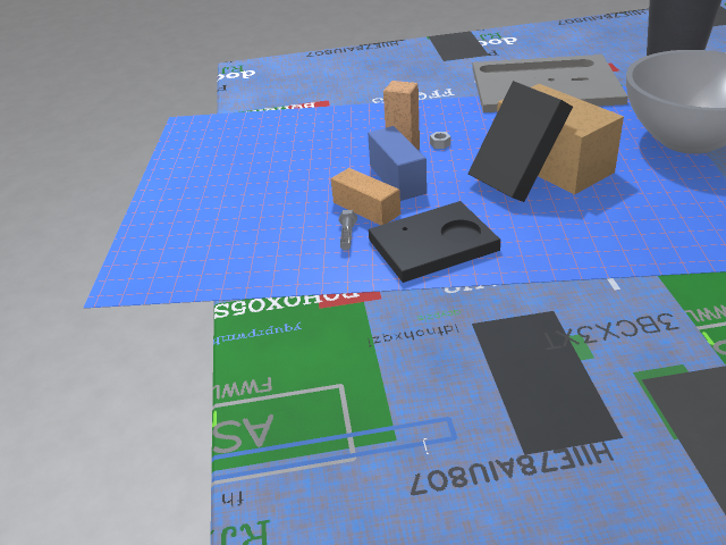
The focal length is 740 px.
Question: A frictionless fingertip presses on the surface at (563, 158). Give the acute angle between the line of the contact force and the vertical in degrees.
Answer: 90

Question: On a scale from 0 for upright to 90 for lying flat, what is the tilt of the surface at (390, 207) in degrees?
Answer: 0

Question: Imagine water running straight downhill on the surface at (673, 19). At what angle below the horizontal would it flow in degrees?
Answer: 84

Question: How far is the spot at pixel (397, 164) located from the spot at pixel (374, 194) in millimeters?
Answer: 35

